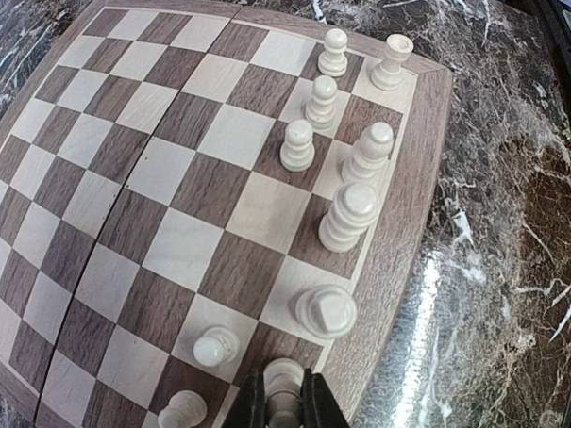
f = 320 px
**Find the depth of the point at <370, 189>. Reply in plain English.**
The point at <370, 189> sits 3.8 inches from the camera.

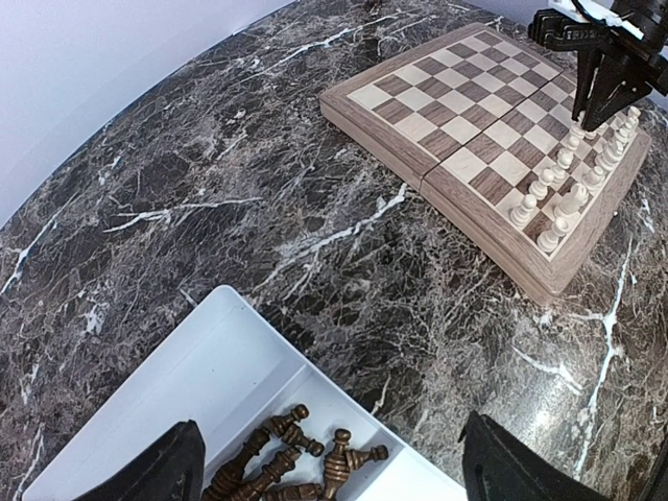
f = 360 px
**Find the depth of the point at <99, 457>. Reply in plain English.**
The point at <99, 457> sits 8.5 inches from the camera.

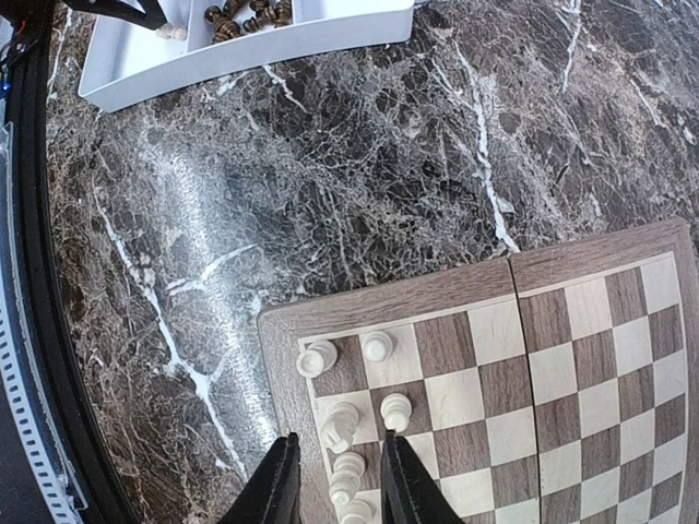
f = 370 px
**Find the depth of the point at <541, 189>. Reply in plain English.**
The point at <541, 189> sits 8.4 inches from the camera.

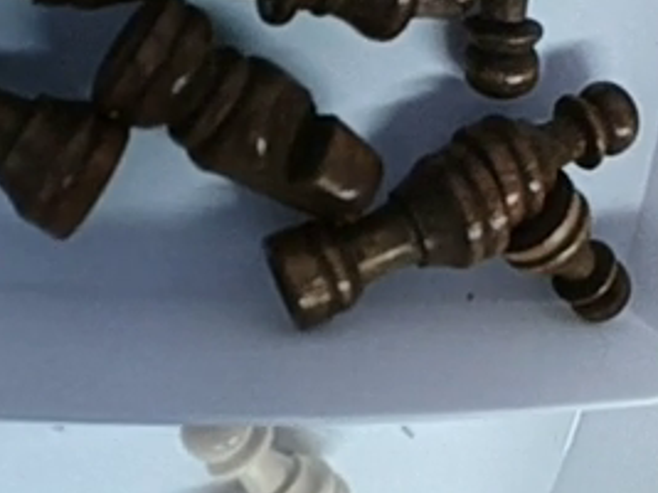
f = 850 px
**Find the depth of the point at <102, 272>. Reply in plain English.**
The point at <102, 272> sits 4.5 inches from the camera.

